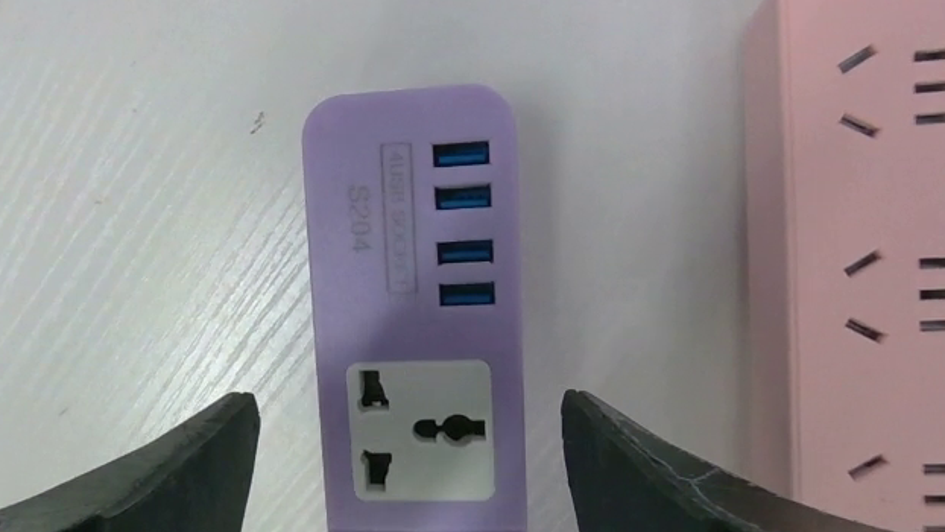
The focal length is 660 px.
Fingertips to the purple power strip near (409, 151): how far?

0.056 meters.

